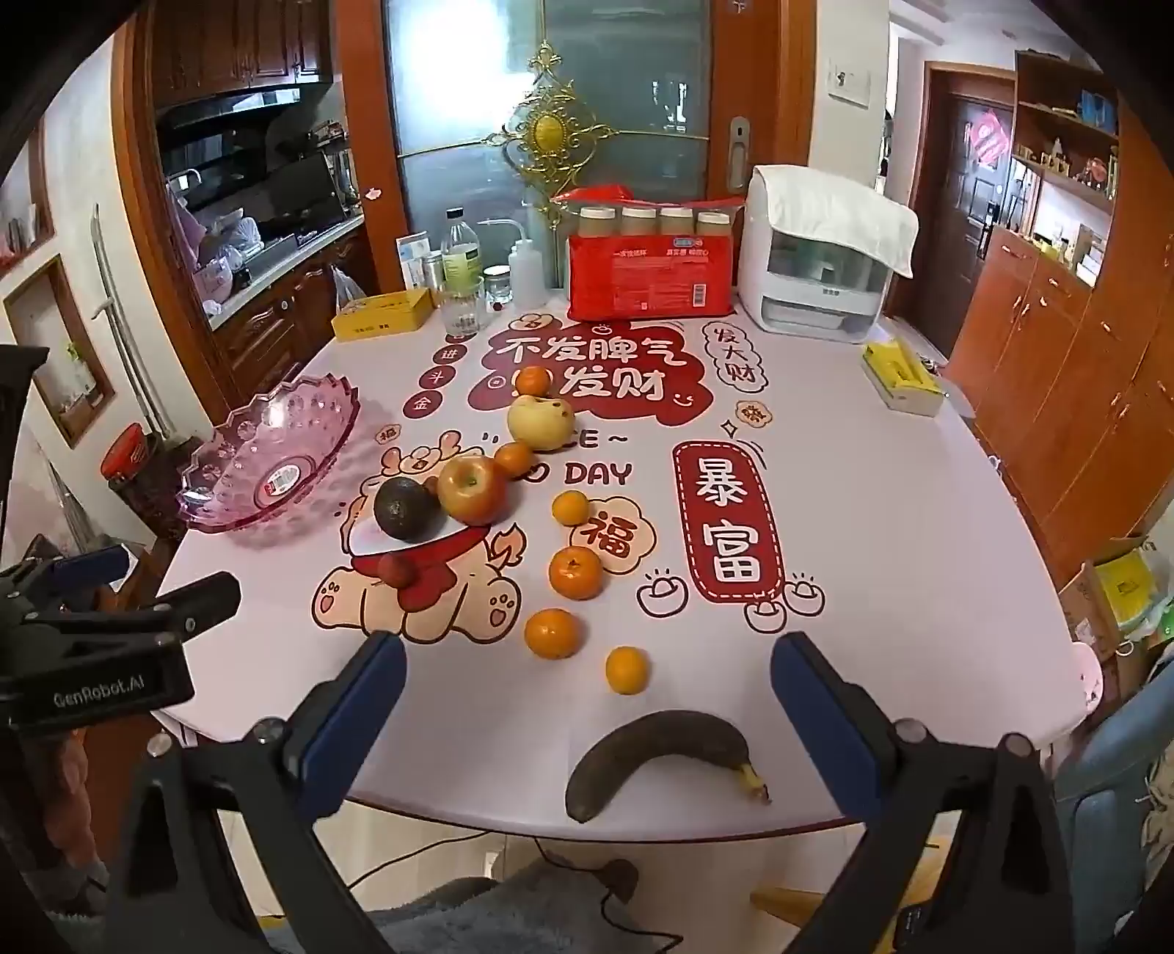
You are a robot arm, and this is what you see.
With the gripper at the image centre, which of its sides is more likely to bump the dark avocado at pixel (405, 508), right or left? Left.
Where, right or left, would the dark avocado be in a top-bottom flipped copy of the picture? Left.
